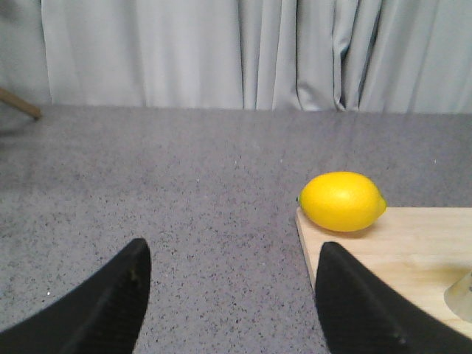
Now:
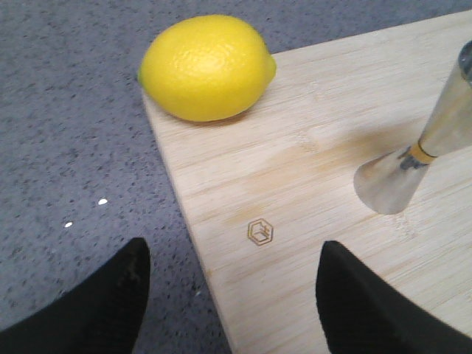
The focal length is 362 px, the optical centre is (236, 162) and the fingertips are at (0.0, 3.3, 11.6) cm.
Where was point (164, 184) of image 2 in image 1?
[301, 265]
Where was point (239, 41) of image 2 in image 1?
[361, 184]
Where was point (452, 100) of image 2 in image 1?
out of view
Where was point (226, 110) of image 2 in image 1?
[350, 225]
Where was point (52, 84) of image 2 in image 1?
[245, 200]
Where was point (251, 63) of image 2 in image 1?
[369, 196]
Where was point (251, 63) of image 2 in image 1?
[368, 197]
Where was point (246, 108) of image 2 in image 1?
[363, 228]
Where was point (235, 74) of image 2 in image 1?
[358, 201]
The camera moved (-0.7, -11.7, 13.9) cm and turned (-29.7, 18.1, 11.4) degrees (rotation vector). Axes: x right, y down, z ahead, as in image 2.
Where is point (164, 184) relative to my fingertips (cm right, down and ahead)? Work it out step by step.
Match in image 1: (301, 265)
Lens distortion: small
Without the rotation = (301, 265) rotated by (29.7, -18.1, -11.4) degrees = (183, 69)
Disparity in y = 69 - 184 = -115 px
Pixels from centre = 69 - 162 = -93 px
Depth = (focal length * move down - pixels from centre * move ahead) / disparity = (362 * (-11.7) - (-93) * 13.9) / (-115) = (-4235.4 - (-1292.7)) / (-115) = -2942.7 / (-115) = 25.6 cm
Right of the camera = (x - centre x) * depth / focal length = (164 - 236) * 25.6 / 362 = -5.1 cm
Down from the camera = (y - centre y) * depth / focal length = (184 - 162) * 25.6 / 362 = 1.6 cm
From the fingertips = (right, down, depth) - fingertips = (-5.1, 1.6, 25.6) - (0.0, 3.3, 11.6) = (-5.1, -1.7, 14.0) cm
Is that point where the fingertips would close? no
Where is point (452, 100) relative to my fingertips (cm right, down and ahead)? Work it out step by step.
Match in image 1: out of view, so can't triangulate
Depth: about 17.0 cm
Right of the camera: about 10.0 cm
Down from the camera: about -2.8 cm
From the fingertips = (right, down, depth) - fingertips = (10.0, -2.8, 17.0) - (0.0, 3.3, 11.6) = (10.0, -6.1, 5.4) cm
Is that point where the fingertips would close? no
